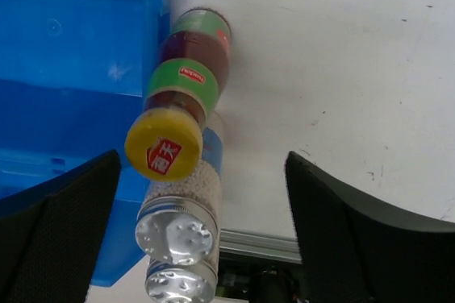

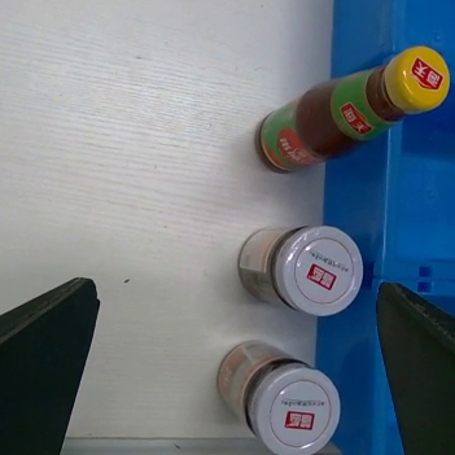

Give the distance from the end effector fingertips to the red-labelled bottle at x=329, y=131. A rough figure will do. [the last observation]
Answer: That's about 0.20 metres.
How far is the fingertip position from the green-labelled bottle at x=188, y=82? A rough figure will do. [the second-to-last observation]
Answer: 0.04 metres away.
